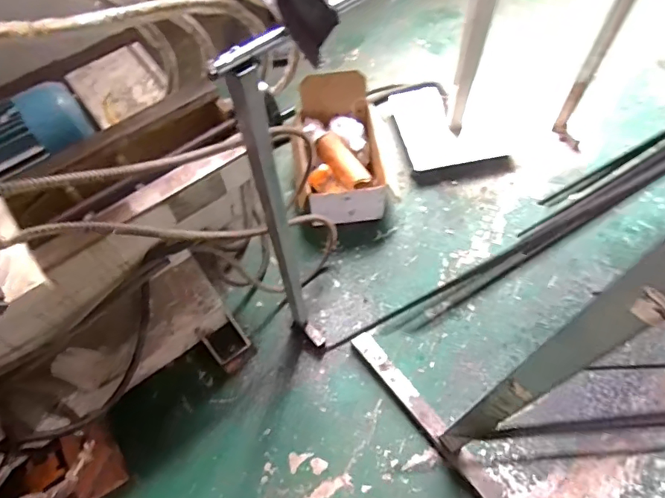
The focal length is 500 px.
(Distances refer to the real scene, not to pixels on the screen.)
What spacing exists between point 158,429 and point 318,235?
2.470 ft

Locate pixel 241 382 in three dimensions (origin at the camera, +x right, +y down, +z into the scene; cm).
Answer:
(-26.6, 39.2, 145.4)

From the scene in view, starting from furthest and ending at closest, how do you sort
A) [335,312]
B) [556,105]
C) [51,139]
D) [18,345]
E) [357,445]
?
[556,105] > [335,312] > [357,445] > [51,139] > [18,345]

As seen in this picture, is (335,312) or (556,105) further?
(556,105)

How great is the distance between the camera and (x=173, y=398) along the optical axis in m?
1.406

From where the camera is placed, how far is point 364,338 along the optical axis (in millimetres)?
1484

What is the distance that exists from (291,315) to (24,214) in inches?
30.04

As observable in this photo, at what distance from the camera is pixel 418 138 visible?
182.2cm

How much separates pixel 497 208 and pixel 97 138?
4.233ft

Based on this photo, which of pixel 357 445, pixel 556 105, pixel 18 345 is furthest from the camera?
pixel 556 105

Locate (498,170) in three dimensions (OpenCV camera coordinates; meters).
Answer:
(0.601, -0.283, 1.796)

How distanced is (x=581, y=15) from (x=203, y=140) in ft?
6.484

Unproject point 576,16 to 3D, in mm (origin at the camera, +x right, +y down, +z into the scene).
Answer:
(1096, -1046, 2230)

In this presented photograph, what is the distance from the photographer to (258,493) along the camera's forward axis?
132.4 cm

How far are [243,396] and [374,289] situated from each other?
20.35 inches

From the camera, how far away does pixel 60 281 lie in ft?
3.484

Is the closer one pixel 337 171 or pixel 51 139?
pixel 51 139

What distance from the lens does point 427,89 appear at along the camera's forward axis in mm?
1913

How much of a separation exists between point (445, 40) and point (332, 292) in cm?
123.7

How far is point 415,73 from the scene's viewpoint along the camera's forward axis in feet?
6.749

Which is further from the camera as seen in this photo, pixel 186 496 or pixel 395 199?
pixel 395 199

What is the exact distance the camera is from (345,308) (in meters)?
1.565

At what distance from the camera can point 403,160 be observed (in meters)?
1.764
